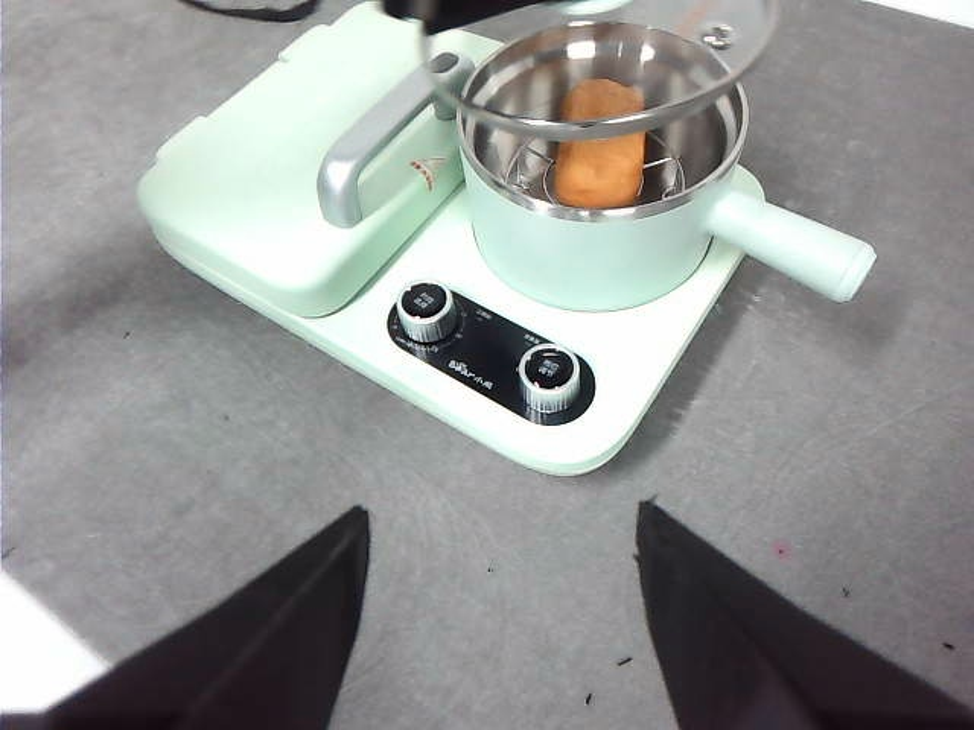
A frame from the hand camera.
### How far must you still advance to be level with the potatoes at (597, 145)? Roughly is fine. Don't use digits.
eleven inches

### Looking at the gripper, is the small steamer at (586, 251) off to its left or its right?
right

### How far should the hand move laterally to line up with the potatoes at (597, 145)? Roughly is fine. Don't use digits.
two inches right

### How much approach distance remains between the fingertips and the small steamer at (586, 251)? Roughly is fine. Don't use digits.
ten inches

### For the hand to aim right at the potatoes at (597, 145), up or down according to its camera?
up

